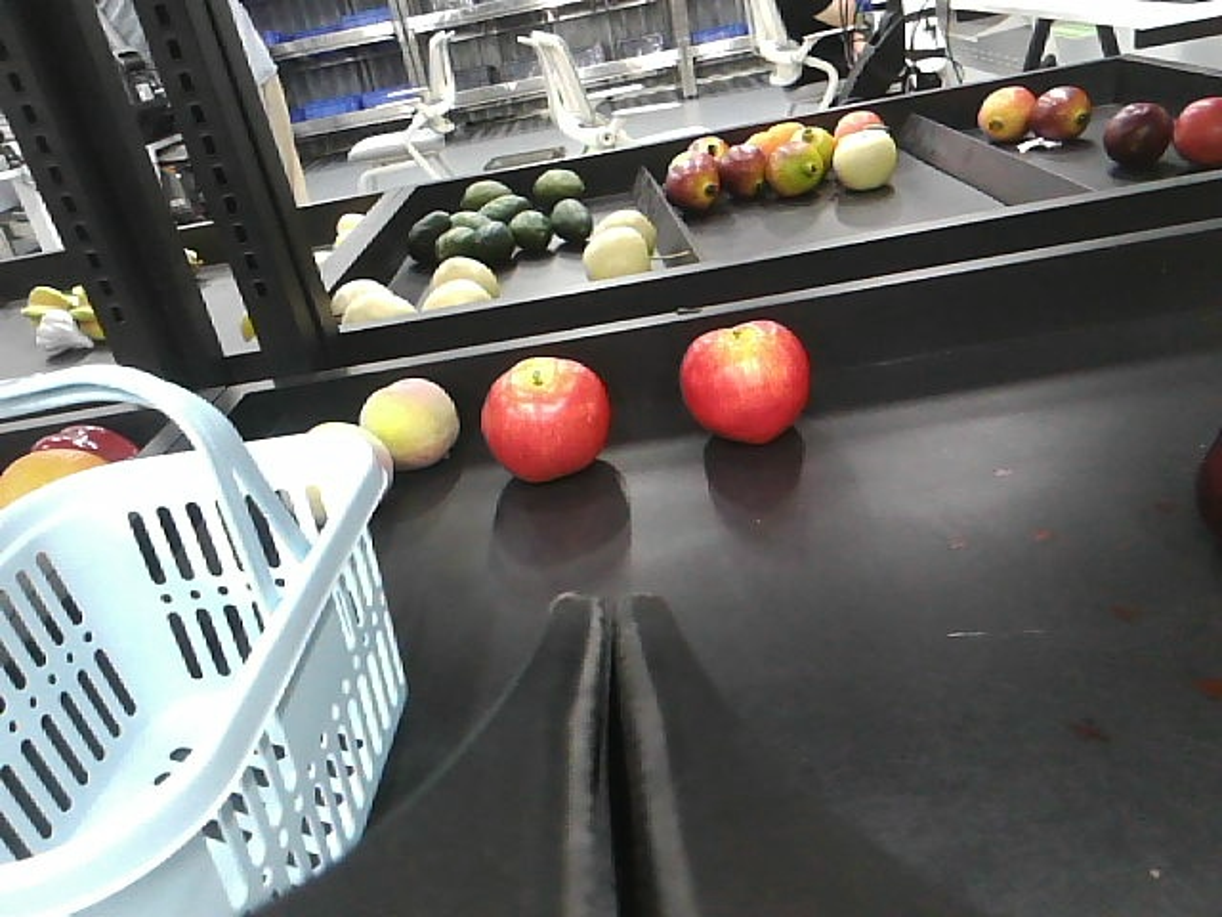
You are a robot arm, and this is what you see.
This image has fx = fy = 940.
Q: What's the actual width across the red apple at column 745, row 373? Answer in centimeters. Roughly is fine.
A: Approx. 9cm.
